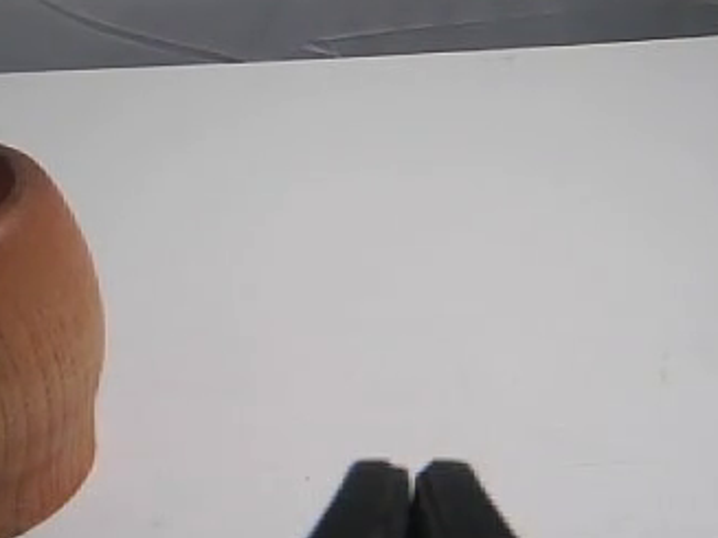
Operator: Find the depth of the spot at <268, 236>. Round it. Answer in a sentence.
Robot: Seen from the camera, the spot at <268, 236> lies at a depth of 19 inches.
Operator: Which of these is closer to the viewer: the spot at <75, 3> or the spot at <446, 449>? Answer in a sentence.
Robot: When the spot at <75, 3> and the spot at <446, 449> are compared by distance to the camera, the closer is the spot at <446, 449>.
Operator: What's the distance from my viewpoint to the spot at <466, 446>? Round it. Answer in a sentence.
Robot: Relative to the camera, the spot at <466, 446> sits at a depth of 14 inches.
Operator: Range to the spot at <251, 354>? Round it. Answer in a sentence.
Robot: As far as I can tell, the spot at <251, 354> is 16 inches from the camera.
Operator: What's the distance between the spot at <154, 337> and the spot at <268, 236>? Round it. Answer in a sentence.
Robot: In the real scene, the spot at <154, 337> and the spot at <268, 236> are separated by 3 inches, point to point.
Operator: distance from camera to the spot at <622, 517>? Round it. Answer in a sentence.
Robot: The camera sees the spot at <622, 517> at a depth of 13 inches.
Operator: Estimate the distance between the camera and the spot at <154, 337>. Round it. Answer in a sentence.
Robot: In camera coordinates, the spot at <154, 337> has a depth of 17 inches.
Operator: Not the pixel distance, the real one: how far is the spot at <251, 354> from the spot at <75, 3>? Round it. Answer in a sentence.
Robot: The direct distance between the spot at <251, 354> and the spot at <75, 3> works out to 17 inches.
